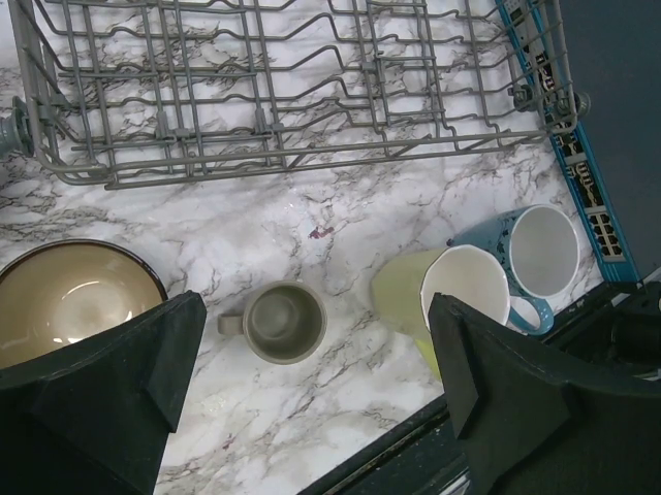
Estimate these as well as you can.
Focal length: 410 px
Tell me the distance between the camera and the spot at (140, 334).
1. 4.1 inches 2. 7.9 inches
1. 4.1 inches
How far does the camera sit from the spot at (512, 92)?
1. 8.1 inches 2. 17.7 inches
2. 17.7 inches
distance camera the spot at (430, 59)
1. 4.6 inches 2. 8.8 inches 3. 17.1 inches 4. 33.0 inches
3. 17.1 inches
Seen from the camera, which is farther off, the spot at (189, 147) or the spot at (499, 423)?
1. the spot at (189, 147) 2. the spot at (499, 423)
1. the spot at (189, 147)
